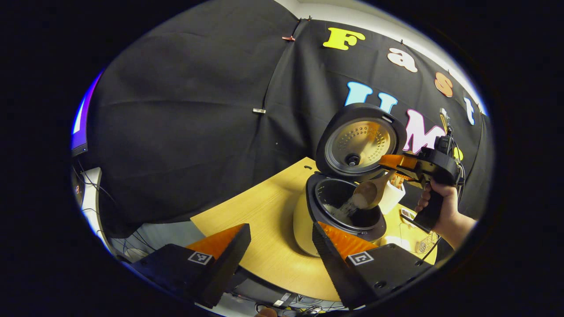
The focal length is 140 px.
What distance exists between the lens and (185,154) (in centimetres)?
59.9

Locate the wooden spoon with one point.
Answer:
[368,193]

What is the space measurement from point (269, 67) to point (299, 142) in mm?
645

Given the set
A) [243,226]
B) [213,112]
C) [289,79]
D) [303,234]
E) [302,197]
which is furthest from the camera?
[289,79]

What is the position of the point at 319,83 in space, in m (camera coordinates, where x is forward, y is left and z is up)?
(0.783, -0.245, 0.582)

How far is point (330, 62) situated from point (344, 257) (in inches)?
43.02

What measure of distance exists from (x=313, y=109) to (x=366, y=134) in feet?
1.989

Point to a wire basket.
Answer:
[423,242]

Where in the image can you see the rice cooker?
(308, 220)

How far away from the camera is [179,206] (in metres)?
0.670

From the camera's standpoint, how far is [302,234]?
0.274m

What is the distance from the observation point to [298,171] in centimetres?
71.8

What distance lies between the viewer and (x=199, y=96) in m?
0.514

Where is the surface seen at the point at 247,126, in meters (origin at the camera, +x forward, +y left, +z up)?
(0.902, 0.232, 0.262)

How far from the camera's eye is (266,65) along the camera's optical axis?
730mm

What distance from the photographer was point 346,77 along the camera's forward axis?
691mm

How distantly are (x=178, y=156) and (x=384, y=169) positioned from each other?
2.825ft

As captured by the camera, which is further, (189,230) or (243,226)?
(189,230)

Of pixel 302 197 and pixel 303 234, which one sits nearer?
pixel 303 234

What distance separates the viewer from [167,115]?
1.403ft
